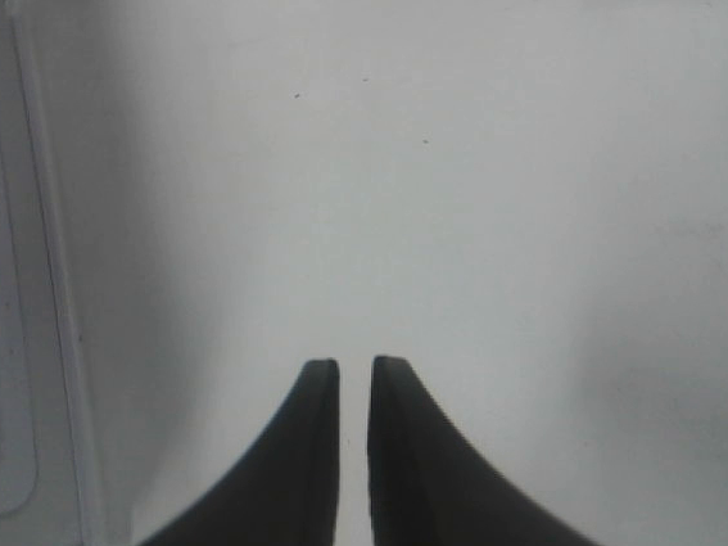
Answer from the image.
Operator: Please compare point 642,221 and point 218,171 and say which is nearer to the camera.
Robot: point 642,221
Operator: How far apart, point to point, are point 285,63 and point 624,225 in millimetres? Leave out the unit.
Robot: 169
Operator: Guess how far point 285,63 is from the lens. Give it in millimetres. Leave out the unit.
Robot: 301
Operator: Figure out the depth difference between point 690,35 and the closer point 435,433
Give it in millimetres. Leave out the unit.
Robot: 142
